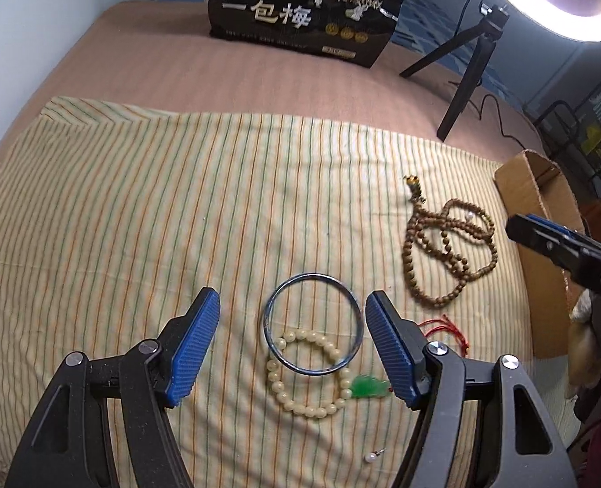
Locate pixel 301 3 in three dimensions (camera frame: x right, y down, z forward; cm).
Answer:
(0.4, -28.9, 23.2)

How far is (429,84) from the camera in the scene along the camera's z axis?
0.353 meters

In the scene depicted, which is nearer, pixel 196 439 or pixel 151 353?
pixel 151 353

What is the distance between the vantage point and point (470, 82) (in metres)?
0.244

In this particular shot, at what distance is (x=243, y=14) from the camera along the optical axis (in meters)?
0.238

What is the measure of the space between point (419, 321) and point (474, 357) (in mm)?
79

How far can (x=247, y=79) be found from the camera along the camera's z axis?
0.818 feet

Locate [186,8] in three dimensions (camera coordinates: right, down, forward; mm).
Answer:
(-181, -378, 284)

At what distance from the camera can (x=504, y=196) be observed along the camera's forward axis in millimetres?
279

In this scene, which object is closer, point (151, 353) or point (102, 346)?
point (151, 353)

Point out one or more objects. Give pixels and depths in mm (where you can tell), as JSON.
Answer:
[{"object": "cream bead bracelet", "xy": [312, 404]}, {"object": "green charm", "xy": [371, 387], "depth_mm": 172}, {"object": "loose pearl earring", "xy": [373, 457]}, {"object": "long brown bead necklace", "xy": [448, 250]}, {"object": "striped cloth", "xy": [136, 220], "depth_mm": 169}, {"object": "blue bangle", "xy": [313, 324]}]

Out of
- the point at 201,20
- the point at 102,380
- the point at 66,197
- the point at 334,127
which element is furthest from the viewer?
the point at 201,20

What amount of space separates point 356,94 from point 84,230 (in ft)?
1.030

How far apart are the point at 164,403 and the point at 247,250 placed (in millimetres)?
132

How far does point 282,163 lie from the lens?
21.6 centimetres

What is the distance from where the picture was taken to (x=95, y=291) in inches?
5.73

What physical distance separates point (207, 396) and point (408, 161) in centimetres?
27.3

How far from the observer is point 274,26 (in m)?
0.257
